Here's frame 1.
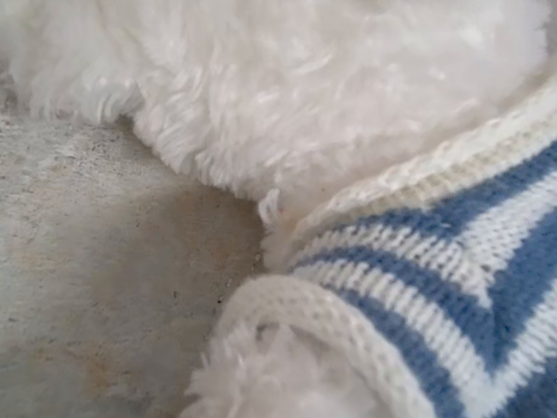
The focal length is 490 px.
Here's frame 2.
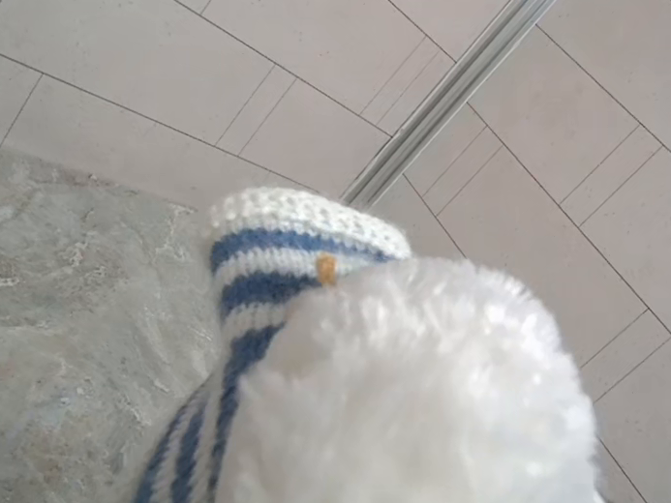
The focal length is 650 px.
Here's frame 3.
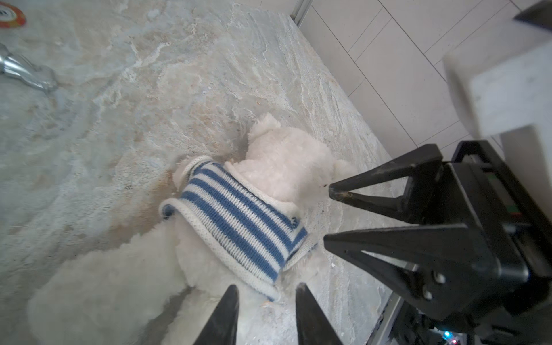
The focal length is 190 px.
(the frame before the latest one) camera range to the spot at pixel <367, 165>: 944 millimeters
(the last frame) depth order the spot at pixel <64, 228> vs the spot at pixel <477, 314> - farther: the spot at pixel <64, 228>
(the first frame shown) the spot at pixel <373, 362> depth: 80 millimeters
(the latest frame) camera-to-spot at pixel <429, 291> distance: 117 millimeters
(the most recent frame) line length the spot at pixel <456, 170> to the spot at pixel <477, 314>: 77 millimeters
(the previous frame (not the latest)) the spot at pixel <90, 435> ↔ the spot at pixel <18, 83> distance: 331 millimeters
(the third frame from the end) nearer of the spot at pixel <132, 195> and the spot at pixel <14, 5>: the spot at pixel <14, 5>
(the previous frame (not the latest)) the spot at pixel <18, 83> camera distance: 624 millimeters
